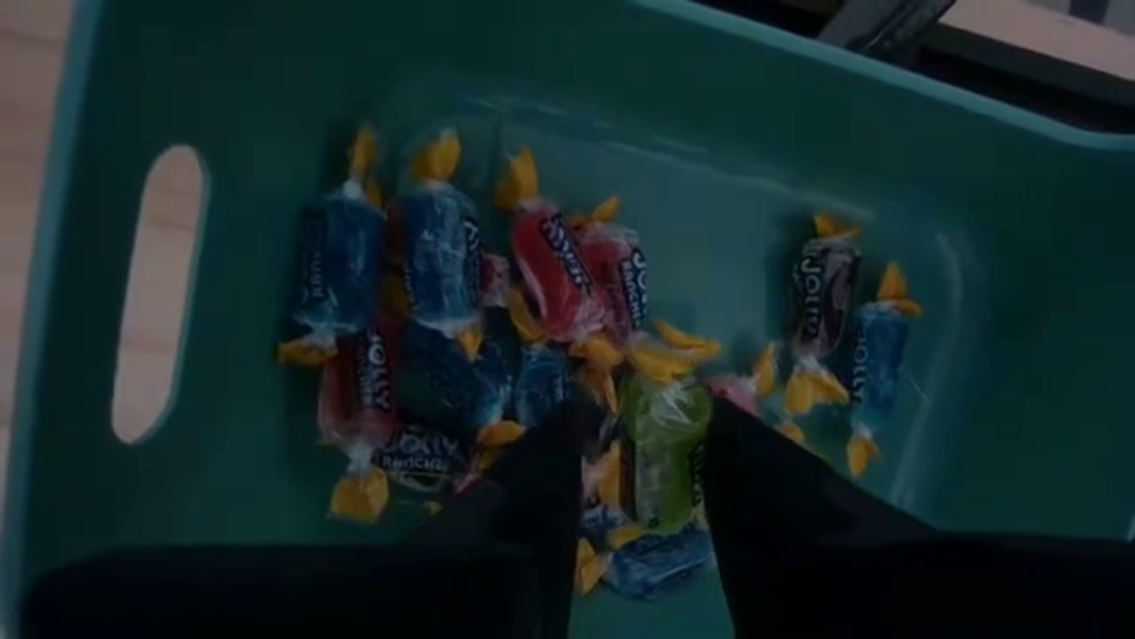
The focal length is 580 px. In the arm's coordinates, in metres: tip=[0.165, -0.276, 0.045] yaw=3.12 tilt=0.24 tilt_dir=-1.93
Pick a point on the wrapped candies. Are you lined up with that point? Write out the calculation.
Wrapped candies: pixel (531, 338)
Where the gripper would land: (602, 376)
Gap right in the picture ≈ -0.017 m
Gap up in the picture ≈ 0.010 m
Picture right, in the arm's axes = (cos(yaw), sin(yaw)) = (cos(3.12), sin(3.12)) = (-1.000, 0.022)
Picture up, in the arm's axes = (-sin(yaw), cos(yaw)) = (-0.022, -1.000)
Move = gap right × picture right + gap up × picture up = -0.017 × (-1.000, 0.022) + 0.010 × (-0.022, -1.000) = (0.017, -0.010) m
New position = tip + move = (0.165, -0.276) + (0.017, -0.010) = (0.182, -0.286) m
Distance to move = √(0.017² + (-0.010)²) = 0.01972 m
Lined up (within 0.02 m)? 0.01972 < 0.02, so yes
